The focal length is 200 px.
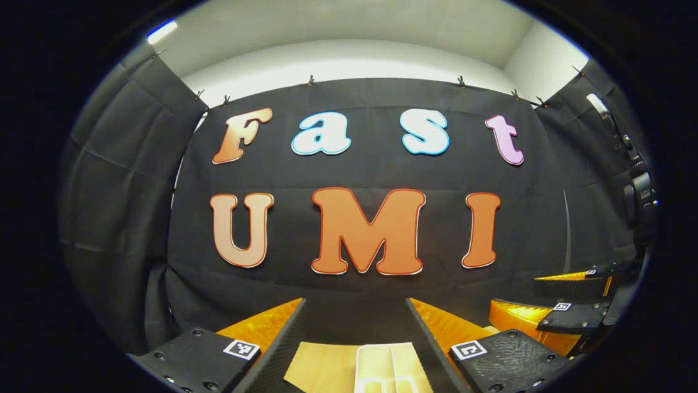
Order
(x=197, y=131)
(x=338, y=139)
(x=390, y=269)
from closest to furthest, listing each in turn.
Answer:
(x=390, y=269), (x=338, y=139), (x=197, y=131)

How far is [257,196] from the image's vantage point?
26.74 inches

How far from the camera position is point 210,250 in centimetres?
66.8

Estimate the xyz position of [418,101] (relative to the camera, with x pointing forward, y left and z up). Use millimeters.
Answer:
(722, -288, 460)

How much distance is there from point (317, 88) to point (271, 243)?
30.96 inches

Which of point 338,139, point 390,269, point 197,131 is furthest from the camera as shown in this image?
point 197,131

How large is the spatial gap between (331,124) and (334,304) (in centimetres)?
73.9

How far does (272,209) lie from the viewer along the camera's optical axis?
0.658 m

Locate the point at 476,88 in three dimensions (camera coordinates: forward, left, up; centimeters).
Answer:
(72.2, -63.5, 64.3)

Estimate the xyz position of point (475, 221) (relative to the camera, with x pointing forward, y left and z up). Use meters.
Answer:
(0.587, -0.435, -0.090)

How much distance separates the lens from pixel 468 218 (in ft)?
1.947

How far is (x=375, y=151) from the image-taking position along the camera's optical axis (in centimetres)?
67.3

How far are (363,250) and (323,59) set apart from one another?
1271mm

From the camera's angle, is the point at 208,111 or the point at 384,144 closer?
the point at 384,144

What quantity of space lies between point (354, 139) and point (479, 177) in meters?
0.484

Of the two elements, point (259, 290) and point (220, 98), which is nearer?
point (259, 290)

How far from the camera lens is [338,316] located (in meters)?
0.573

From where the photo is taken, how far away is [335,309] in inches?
22.71

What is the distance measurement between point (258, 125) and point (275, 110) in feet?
0.364

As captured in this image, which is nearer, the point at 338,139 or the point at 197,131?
the point at 338,139

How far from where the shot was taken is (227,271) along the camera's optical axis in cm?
64.0

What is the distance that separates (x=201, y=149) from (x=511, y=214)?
1.446 m

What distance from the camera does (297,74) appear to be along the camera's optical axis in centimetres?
90.2
